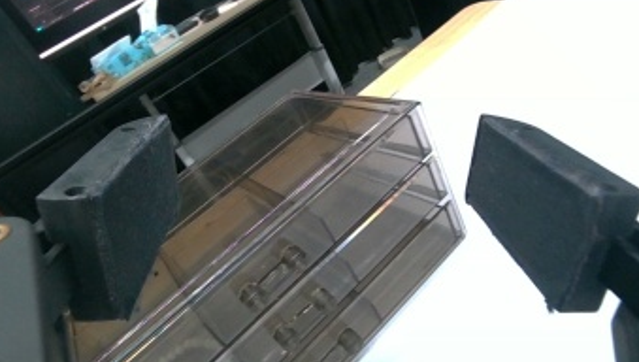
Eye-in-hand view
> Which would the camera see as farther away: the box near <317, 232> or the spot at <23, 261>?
The box near <317, 232>
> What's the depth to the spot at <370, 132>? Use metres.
0.216 metres
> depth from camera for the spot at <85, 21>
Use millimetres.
1303 millimetres
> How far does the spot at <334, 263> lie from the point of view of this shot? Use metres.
0.213 metres
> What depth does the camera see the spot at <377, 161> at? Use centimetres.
21.7 centimetres
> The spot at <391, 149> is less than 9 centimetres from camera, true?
No
